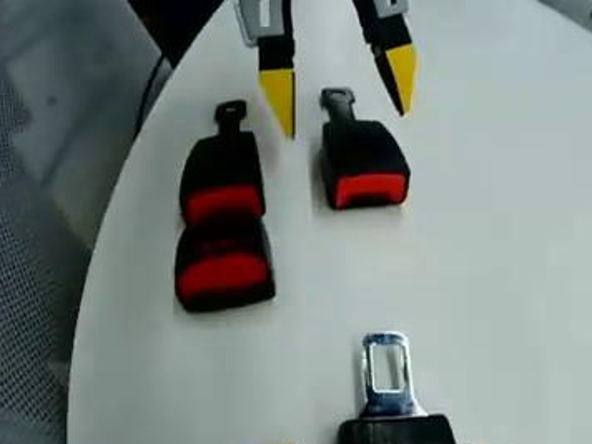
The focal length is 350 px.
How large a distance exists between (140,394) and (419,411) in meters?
0.147

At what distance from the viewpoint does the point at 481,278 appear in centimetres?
19.3

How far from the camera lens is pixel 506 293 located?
0.607ft

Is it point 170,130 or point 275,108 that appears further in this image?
point 170,130

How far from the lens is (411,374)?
0.159 meters

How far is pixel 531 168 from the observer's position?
0.860ft

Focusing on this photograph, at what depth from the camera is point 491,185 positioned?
247 millimetres

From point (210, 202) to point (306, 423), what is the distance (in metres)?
0.132

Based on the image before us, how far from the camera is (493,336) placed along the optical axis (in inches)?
6.62

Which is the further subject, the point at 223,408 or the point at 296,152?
the point at 296,152

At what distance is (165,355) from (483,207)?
0.761 ft

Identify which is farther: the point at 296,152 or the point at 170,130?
the point at 170,130

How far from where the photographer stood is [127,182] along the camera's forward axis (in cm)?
26.7

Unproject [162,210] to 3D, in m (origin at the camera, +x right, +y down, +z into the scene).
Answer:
(-0.097, -0.011, 0.244)

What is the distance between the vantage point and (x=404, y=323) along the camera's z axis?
17.9 centimetres

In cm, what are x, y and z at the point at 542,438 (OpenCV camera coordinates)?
(12.7, 11.3, 12.6)

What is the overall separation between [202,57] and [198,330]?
0.372 m

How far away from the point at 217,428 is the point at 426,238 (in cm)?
16.8

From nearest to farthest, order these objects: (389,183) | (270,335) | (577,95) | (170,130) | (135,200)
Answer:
(270,335) < (389,183) < (135,200) < (170,130) < (577,95)

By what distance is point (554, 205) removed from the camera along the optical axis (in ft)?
0.765

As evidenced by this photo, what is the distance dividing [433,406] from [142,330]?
0.543 feet

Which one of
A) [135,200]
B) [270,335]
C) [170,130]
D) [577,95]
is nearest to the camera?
[270,335]

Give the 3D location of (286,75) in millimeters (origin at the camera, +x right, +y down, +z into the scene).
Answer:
(-9, -93, 213)
